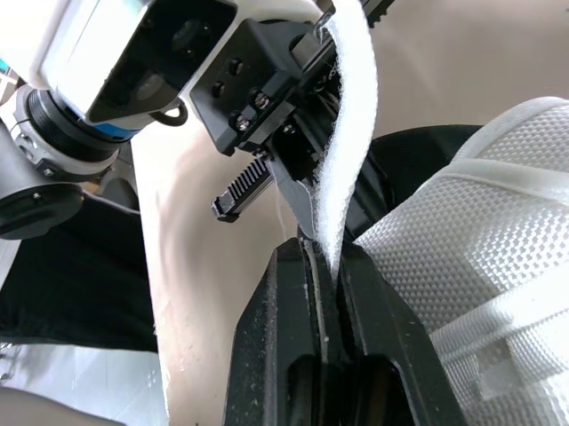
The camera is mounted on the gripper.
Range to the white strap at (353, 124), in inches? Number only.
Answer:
3.2
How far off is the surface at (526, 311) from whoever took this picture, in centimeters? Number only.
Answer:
6.8
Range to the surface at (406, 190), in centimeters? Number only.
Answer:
10.6
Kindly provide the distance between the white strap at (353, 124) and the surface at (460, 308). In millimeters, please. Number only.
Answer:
48
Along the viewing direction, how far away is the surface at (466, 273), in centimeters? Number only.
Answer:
7.8
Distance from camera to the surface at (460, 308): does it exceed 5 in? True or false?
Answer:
False.
